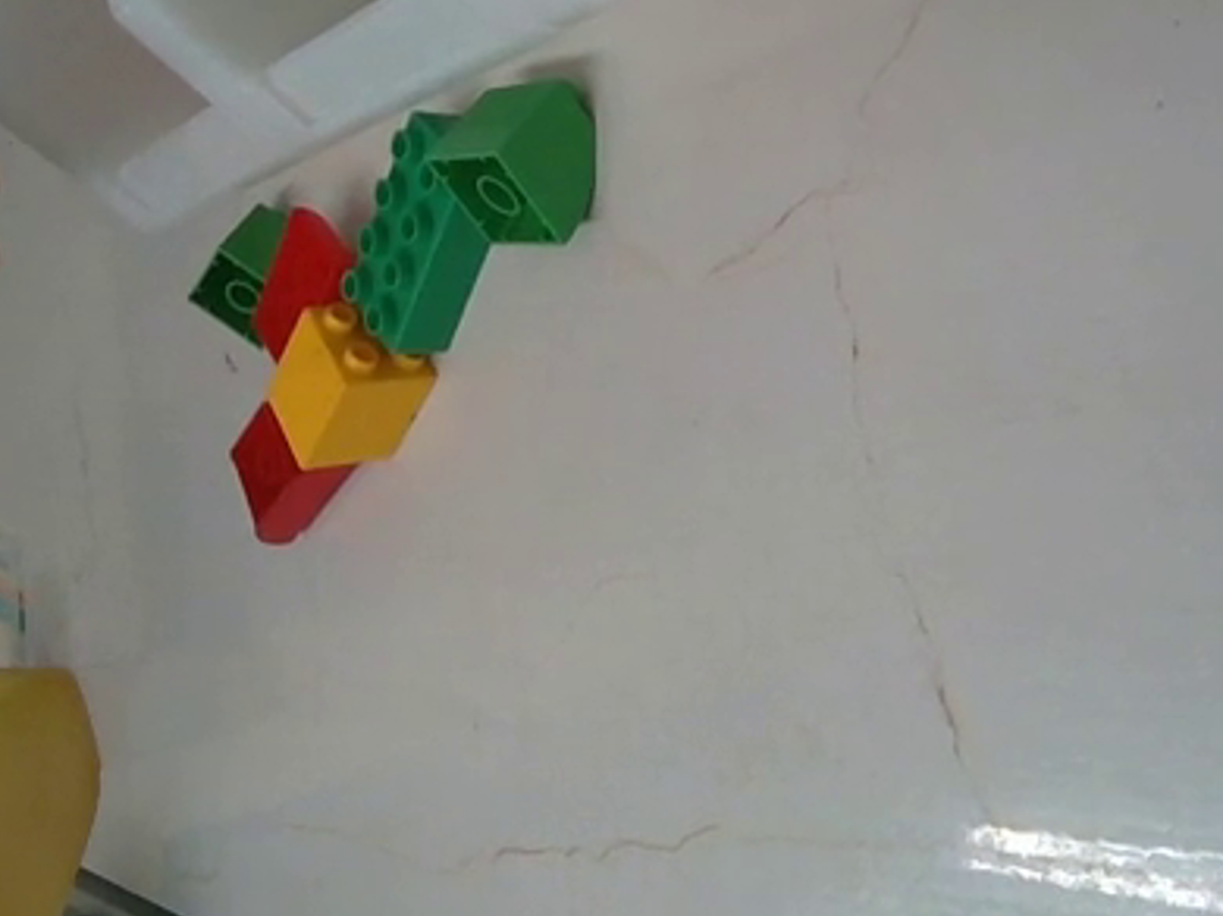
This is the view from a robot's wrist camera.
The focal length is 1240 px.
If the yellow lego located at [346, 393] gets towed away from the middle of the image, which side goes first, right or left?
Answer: left
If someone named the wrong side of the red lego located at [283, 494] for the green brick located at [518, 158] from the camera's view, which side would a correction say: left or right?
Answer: right
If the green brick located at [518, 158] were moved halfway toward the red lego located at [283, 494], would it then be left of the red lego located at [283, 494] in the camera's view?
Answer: no
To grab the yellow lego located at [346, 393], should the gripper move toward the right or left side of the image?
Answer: left
